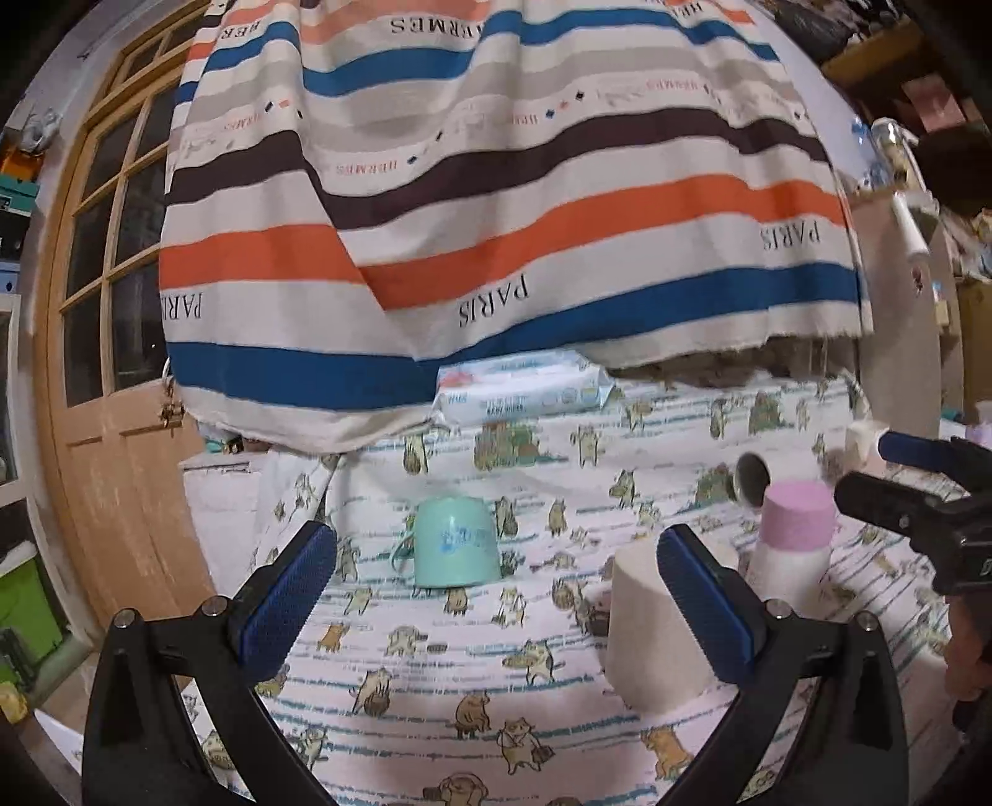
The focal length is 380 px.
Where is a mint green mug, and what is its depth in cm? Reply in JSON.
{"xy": [456, 552], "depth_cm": 34.5}
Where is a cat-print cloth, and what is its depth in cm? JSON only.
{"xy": [480, 695], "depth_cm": 21.1}
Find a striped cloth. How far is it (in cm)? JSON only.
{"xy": [404, 188], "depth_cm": 41.5}
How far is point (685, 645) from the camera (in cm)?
15.5
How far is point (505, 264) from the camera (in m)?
0.495
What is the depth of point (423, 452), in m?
0.415
